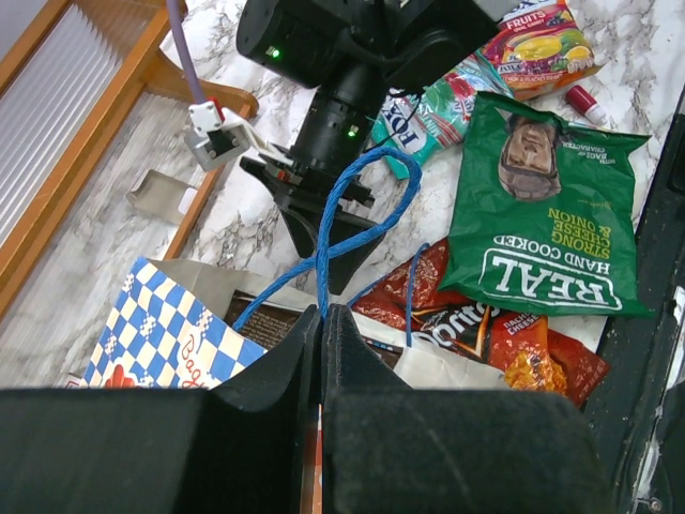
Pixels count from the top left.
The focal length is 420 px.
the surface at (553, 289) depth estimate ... 16.6 inches
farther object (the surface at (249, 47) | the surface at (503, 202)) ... the surface at (503, 202)
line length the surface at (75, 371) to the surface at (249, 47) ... 15.5 inches
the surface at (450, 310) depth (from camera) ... 17.0 inches
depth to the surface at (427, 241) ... 18.7 inches
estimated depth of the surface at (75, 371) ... 18.0 inches
